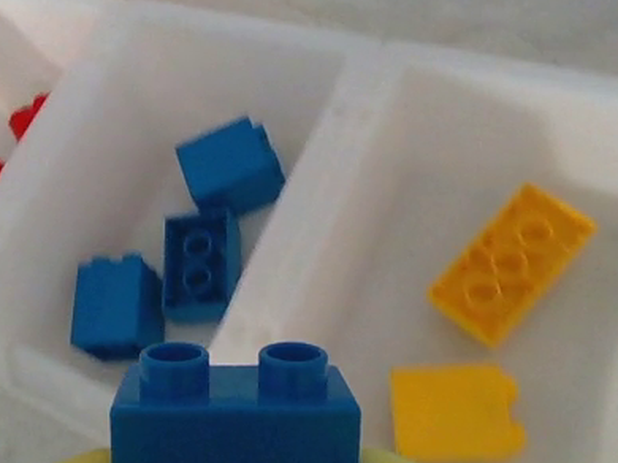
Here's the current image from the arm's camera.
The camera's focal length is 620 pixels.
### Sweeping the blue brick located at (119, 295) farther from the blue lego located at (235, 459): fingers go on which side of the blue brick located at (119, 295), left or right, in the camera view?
Right.

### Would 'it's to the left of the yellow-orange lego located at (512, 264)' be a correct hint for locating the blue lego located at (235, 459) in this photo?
Yes.

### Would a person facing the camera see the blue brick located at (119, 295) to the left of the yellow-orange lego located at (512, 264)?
No.

